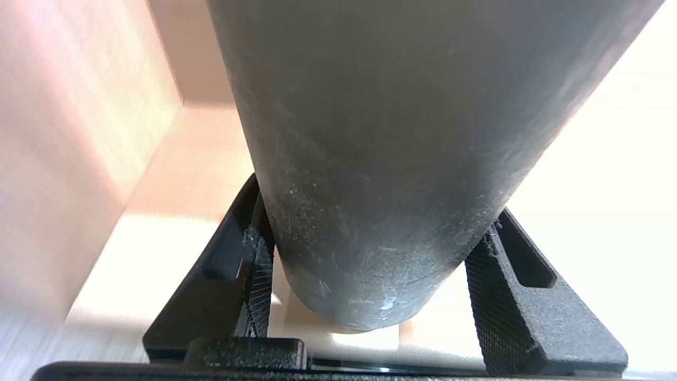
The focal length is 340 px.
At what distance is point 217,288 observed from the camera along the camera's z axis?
77mm
